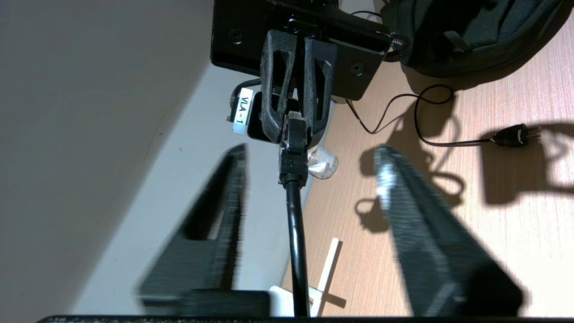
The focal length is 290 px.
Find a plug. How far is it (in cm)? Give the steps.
Position in the image: (513, 137)
Endpoints: (513, 125), (519, 147)
Size in pixels = sqrt((519 - 513)^2 + (147 - 125)^2) = 23 px
Physical size ≈ 3.0 cm
Depth = focal length * physical size / size in pixels = 290 * 3.0 / 23 = 37.8 cm
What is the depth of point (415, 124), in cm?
55.8
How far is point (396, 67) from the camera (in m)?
0.676
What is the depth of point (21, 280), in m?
0.418
